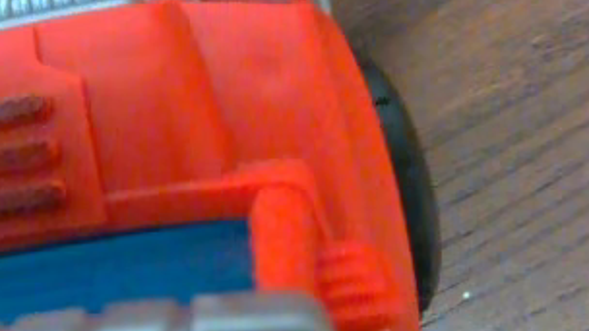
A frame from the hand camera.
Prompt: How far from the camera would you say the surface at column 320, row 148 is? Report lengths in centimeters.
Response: ~6.8 centimeters

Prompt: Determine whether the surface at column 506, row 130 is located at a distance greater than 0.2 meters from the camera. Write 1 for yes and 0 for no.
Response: 0

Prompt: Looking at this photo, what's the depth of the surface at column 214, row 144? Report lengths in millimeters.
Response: ~65 millimeters

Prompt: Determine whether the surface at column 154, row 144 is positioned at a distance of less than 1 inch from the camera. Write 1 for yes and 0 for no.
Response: 0

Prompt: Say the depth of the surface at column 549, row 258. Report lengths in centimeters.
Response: ~10.1 centimeters

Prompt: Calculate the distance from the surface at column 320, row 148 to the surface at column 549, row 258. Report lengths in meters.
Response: ~0.051 meters

